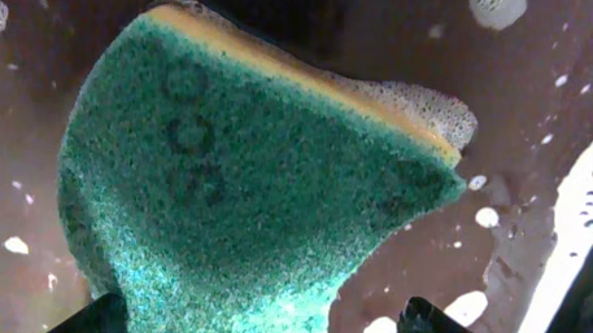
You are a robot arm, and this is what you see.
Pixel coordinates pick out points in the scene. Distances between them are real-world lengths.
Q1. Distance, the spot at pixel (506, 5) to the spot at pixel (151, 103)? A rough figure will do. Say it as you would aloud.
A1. Eight centimetres

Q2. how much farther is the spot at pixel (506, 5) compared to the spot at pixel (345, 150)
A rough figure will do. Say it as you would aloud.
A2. Two centimetres

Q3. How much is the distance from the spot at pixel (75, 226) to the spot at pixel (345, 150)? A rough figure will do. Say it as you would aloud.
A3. Five centimetres

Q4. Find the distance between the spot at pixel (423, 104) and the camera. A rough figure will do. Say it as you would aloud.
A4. Ten centimetres

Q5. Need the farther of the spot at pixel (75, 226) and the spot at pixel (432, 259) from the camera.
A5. The spot at pixel (432, 259)

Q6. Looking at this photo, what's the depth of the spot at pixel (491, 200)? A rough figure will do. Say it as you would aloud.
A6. Eleven centimetres

